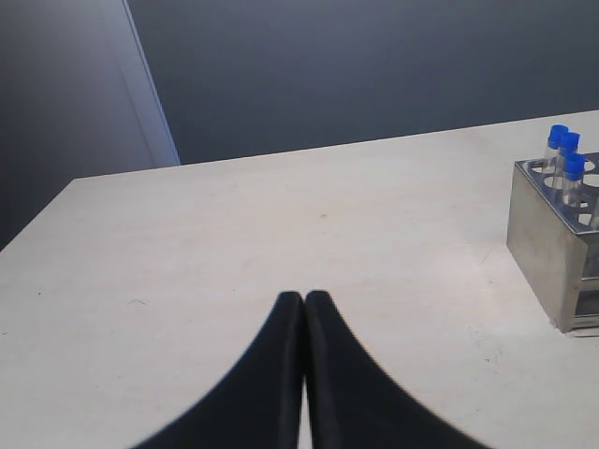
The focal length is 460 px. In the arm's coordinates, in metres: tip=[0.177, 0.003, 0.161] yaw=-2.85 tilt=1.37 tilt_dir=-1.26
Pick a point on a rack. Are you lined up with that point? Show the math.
Rack: pixel (543, 234)
Spot straight below the gripper: below the picture
Gap right in the picture ≈ 0.173 m
Gap up in the picture ≈ 0.209 m
Picture right, in the arm's axes = (cos(yaw), sin(yaw)) = (cos(-2.85), sin(-2.85)) = (-0.958, -0.287)
Picture up, in the arm's axes = (-sin(yaw), cos(yaw)) = (0.287, -0.958)
Move = gap right · picture right + gap up · picture up = 0.173 · (-0.958, -0.287) + 0.209 · (0.287, -0.958) = (-0.106, -0.250) m
New position = tip + move = (0.177, 0.003) + (-0.106, -0.250) = (0.071, -0.247) m
Length of the move = √((-0.106)² + (-0.250)²) = 0.272 m
Lined up (within 0.02 m)? 0.272 ≥ 0.02, so no
